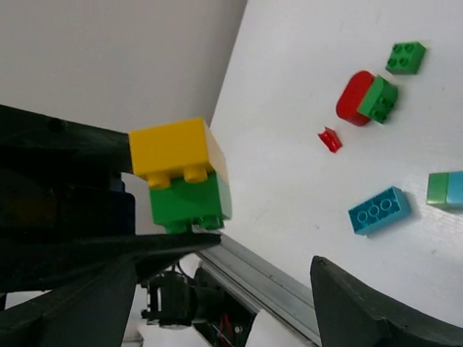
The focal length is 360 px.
If this photo were mirrored left-to-right, would the green lego at pixel [407, 55] appear on the left or right of the yellow brick at pixel [179, 149]?
A. left
B. right
-> A. left
Which border of the frame, left or right, lies nearest the green lego at pixel [407, 55]?
A. left
B. right
-> B. right
A gripper starting at the camera moves straight at a fixed speed. Which of the yellow brick at pixel [179, 149] or the green lego at pixel [407, 55] takes less time to reach?
A. the green lego
B. the yellow brick
-> B. the yellow brick
If the camera faces along -z, as in OpenGL, which would have the smaller z coordinate, the green lego at pixel [407, 55] or the yellow brick at pixel [179, 149]?
A. the yellow brick
B. the green lego
-> B. the green lego
If I poke the right side of the green brick at pixel [437, 179], as seen in the image, does it move closer to the yellow brick at pixel [179, 149]?
A. no
B. yes
-> B. yes
Reading the photo row by row from the top, which of the green lego at pixel [407, 55] or the yellow brick at pixel [179, 149] would you reach first?
A. the green lego
B. the yellow brick
-> A. the green lego
